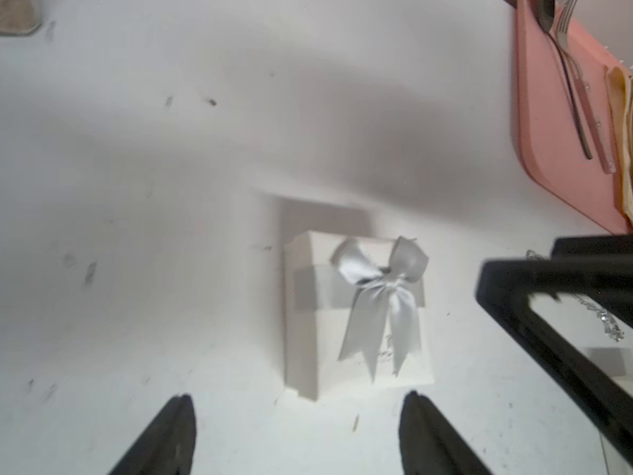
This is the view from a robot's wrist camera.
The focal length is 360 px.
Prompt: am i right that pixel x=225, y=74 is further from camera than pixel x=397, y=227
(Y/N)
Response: N

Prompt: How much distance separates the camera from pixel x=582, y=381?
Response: 10.6 centimetres

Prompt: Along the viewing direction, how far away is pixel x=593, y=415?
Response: 10.4 centimetres

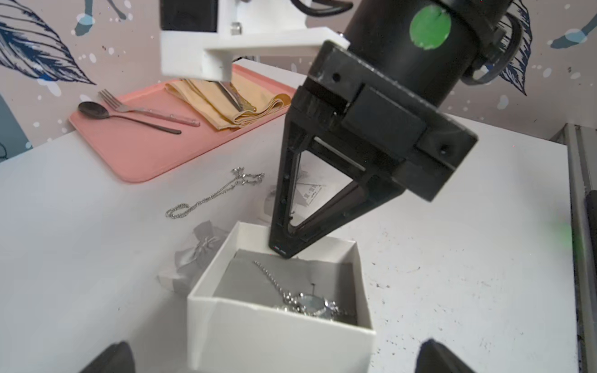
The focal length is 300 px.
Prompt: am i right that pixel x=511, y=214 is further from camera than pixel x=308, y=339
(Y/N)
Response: Y

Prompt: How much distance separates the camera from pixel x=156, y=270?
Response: 31.1 centimetres

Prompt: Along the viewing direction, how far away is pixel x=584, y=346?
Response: 28.9 centimetres

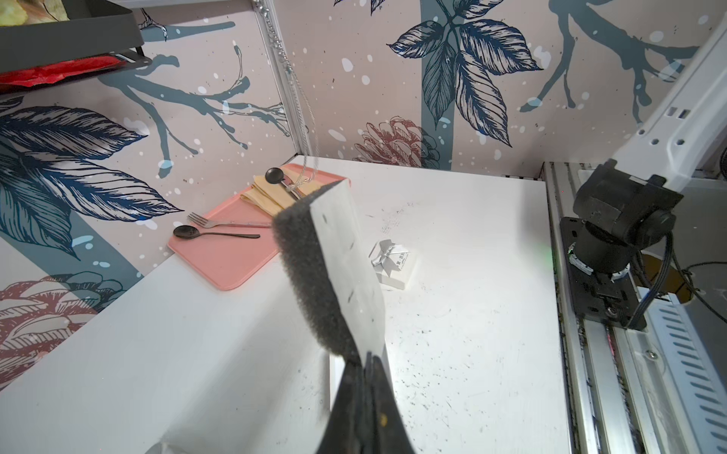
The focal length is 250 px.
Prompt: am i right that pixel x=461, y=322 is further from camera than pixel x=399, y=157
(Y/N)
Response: N

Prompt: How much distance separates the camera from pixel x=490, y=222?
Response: 49.9 centimetres

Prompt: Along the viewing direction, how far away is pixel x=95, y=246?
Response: 47.4 centimetres

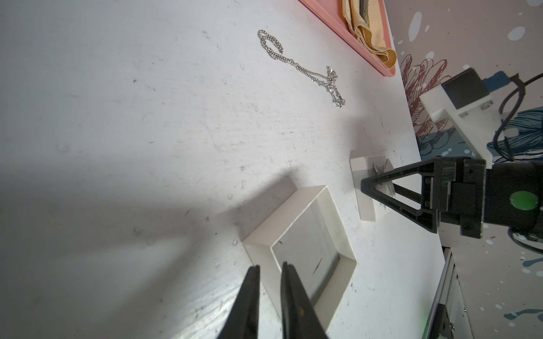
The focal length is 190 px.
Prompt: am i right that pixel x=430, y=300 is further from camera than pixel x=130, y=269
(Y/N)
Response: Y

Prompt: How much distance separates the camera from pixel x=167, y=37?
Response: 12.0 centimetres

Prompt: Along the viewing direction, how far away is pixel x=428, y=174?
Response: 18.3 centimetres

